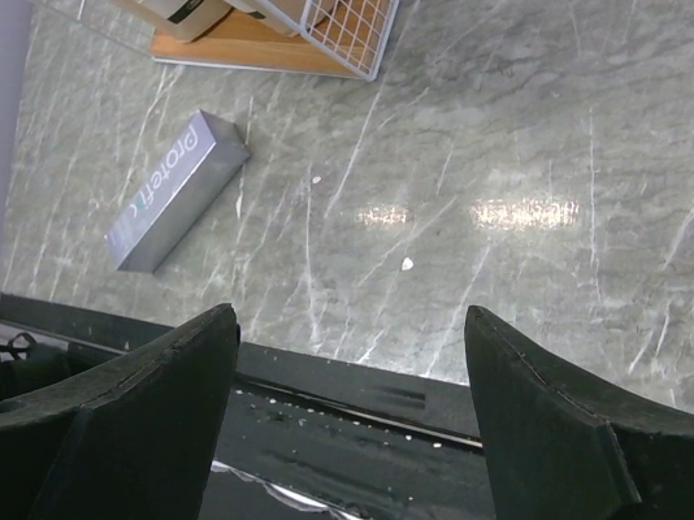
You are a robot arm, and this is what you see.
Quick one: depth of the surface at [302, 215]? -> The surface at [302, 215] lies at roughly 15.9 in from the camera.
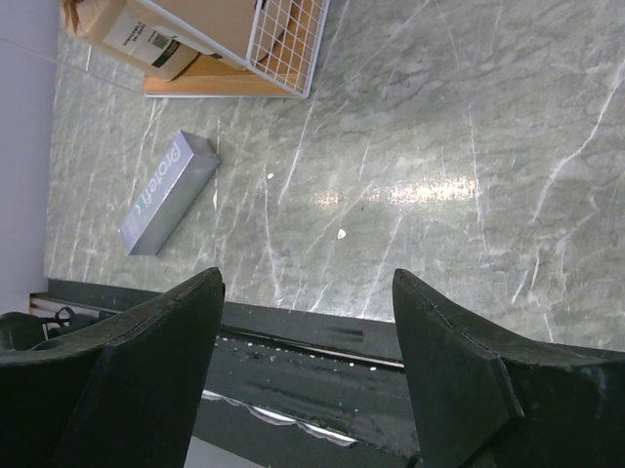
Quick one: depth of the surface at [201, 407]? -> The surface at [201, 407] lies at roughly 16.9 in from the camera.
